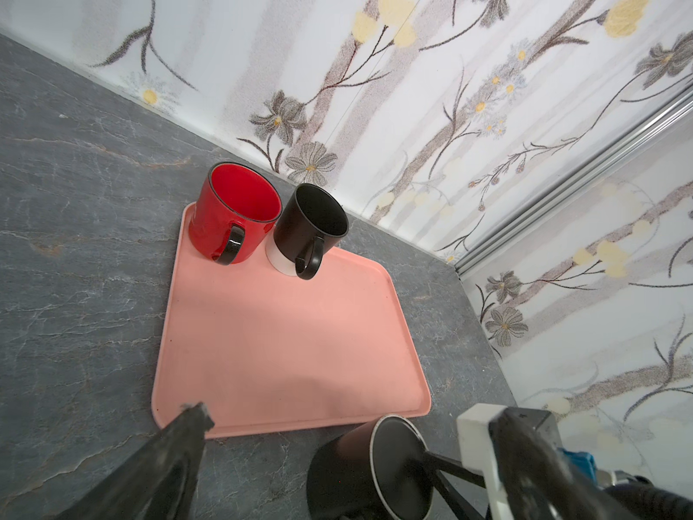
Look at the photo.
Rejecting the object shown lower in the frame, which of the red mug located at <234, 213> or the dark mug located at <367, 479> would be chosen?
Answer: The red mug
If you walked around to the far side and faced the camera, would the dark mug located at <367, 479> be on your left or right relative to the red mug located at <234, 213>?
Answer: Left
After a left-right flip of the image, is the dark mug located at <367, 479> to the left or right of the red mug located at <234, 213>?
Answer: Left
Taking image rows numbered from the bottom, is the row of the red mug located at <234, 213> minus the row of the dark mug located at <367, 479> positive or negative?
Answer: Positive
